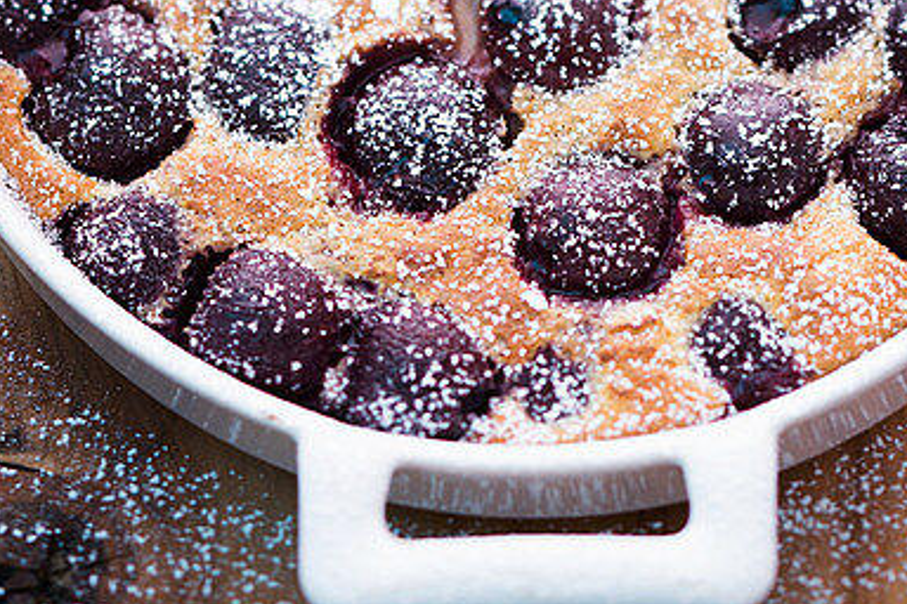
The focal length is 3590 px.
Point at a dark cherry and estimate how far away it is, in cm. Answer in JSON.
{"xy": [112, 97], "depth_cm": 49.0}
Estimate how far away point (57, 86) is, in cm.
49.4
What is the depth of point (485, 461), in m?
0.463
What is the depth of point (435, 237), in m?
0.487
